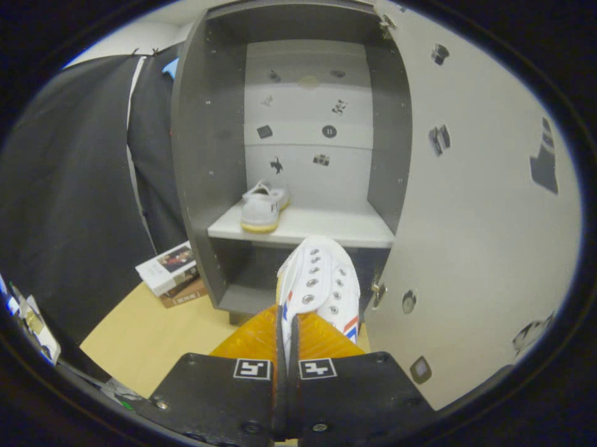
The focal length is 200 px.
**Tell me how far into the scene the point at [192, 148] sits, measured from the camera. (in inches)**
Depth: 11.1 inches.

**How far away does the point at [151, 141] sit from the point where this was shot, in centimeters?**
It's 68.6 centimeters away.

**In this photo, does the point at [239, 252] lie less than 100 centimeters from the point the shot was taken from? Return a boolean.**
true

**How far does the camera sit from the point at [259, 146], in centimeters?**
It's 51.6 centimeters away.

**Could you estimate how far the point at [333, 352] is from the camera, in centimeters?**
Roughly 8.2 centimeters from the viewpoint.

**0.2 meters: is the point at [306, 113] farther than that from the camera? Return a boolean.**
true

